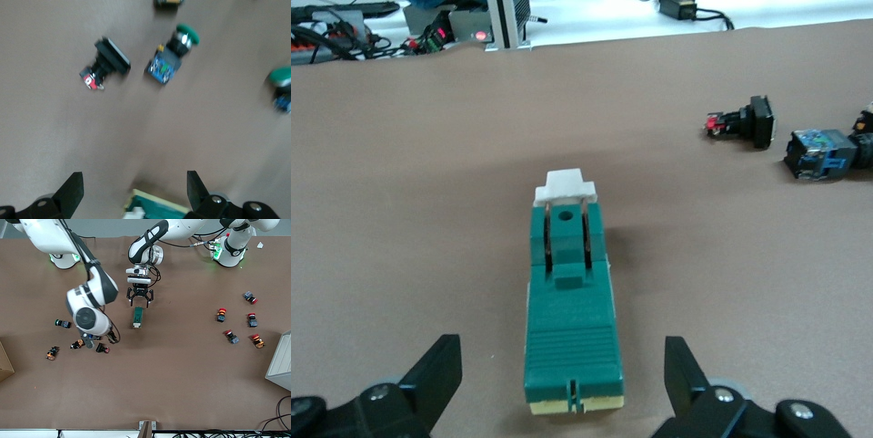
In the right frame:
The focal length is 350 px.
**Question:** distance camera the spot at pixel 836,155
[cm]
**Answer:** It's about 28.4 centimeters away.

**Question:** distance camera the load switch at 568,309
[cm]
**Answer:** It's about 17.5 centimeters away.

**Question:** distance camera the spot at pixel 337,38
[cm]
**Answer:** It's about 66.2 centimeters away.

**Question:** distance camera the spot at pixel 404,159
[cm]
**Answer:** It's about 35.4 centimeters away.

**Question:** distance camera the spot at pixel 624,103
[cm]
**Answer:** It's about 43.4 centimeters away.

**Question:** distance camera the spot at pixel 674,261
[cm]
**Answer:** It's about 23.7 centimeters away.

